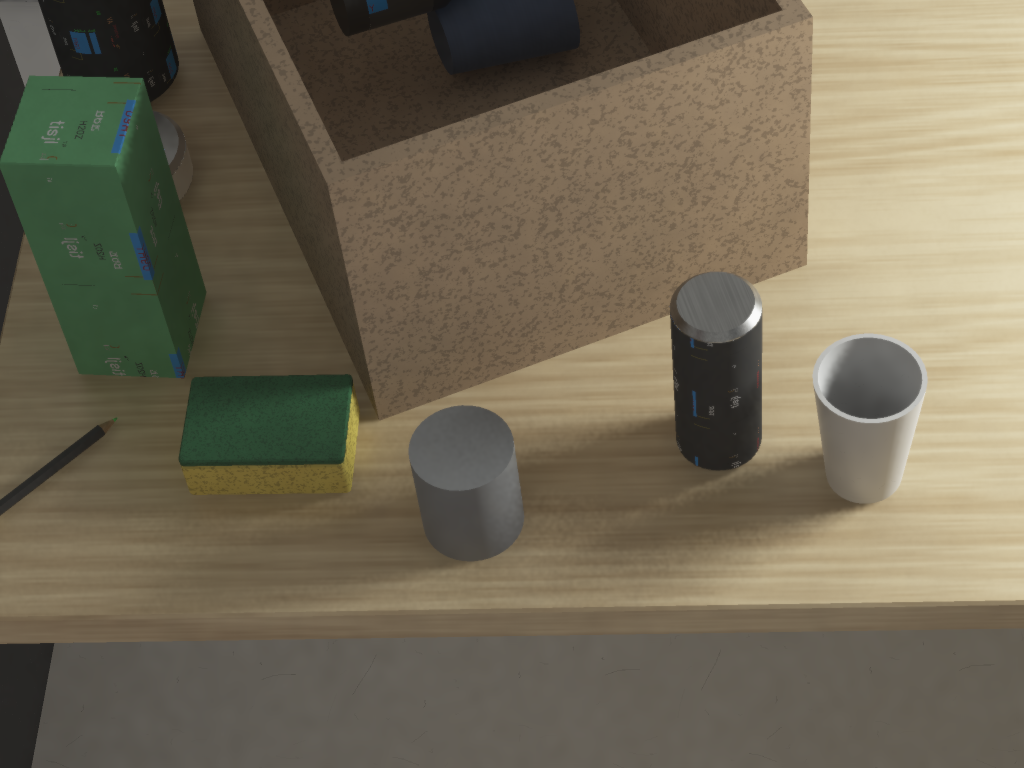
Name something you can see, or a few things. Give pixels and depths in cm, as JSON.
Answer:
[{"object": "cylinder", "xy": [467, 482], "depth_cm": 131.3}, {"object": "can", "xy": [717, 369], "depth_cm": 130.9}]

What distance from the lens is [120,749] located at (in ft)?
7.763

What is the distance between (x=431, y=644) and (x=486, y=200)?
1.155 m

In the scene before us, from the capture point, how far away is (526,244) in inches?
53.85

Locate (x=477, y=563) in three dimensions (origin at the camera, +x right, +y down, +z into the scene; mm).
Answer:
(-21, 108, 1366)

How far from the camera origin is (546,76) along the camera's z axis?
1.613 m

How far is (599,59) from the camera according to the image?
161.9 centimetres

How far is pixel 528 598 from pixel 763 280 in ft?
0.930

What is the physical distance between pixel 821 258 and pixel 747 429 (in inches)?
7.05

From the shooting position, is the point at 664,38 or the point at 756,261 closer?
the point at 756,261

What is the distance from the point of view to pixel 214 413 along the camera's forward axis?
1.407 metres

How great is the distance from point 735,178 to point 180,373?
380 millimetres

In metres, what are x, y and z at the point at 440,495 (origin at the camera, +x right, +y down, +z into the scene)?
(-0.042, 0.065, 1.318)

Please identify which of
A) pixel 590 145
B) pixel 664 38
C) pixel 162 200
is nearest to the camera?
pixel 590 145

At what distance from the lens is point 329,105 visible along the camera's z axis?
161.4 cm

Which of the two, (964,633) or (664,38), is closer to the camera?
(664,38)

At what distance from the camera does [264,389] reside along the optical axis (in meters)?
1.415

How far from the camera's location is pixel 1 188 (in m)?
2.311
